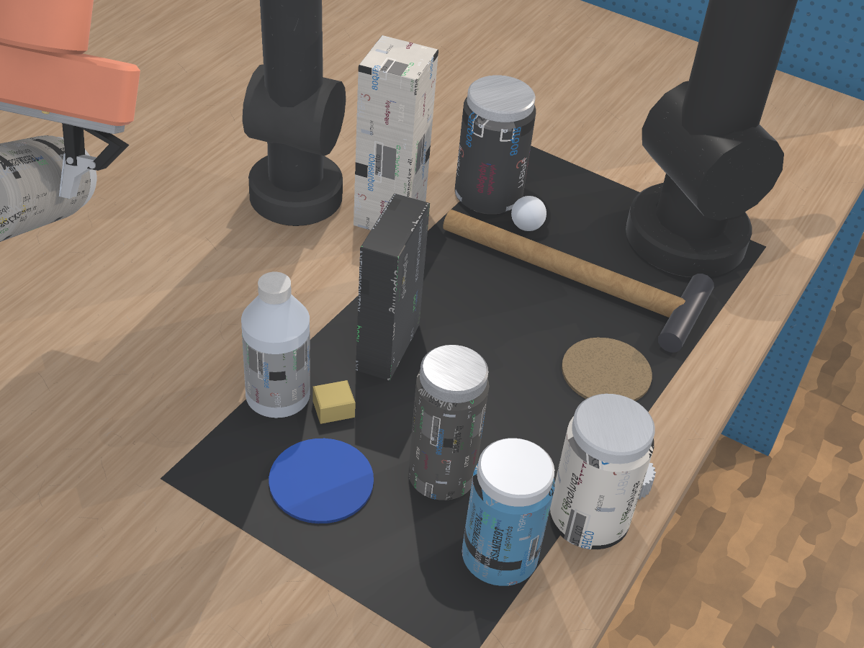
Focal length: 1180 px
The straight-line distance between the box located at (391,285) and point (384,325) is 5.5cm.
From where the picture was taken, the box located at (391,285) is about 111.5cm away.
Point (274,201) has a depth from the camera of 134.8cm.
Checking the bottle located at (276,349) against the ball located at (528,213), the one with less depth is the bottle.
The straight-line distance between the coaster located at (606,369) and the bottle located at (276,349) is 35.6cm.
